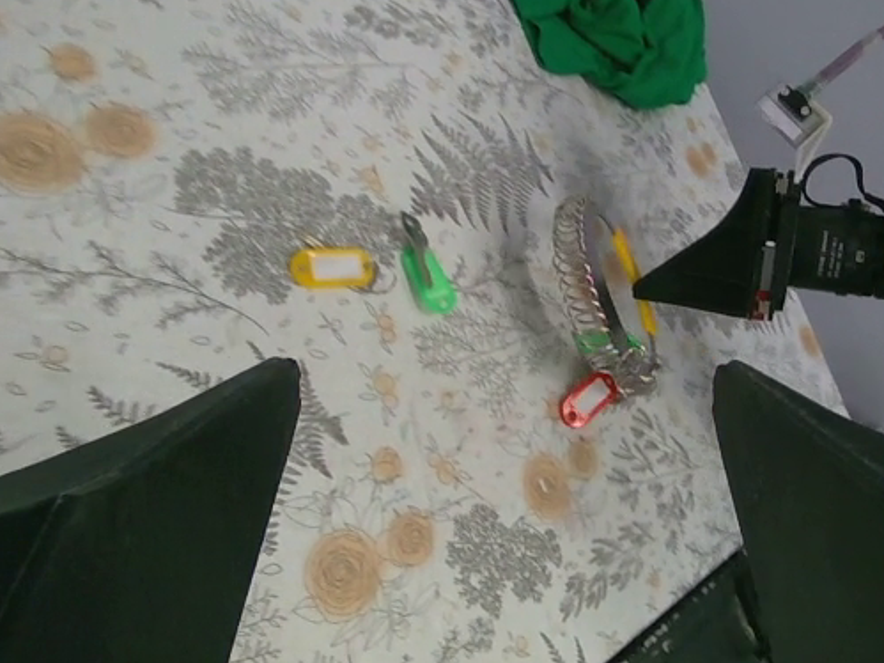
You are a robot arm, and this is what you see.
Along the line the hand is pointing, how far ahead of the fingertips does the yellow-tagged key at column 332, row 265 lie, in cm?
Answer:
16.8 centimeters
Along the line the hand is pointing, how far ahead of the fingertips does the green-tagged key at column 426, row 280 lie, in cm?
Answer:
18.3 centimeters
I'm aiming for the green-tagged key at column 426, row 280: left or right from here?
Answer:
Left
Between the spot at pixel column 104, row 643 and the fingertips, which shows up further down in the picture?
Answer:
The spot at pixel column 104, row 643
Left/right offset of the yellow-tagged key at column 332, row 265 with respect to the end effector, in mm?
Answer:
Left 98 millimeters
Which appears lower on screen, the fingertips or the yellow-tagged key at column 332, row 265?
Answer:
The fingertips
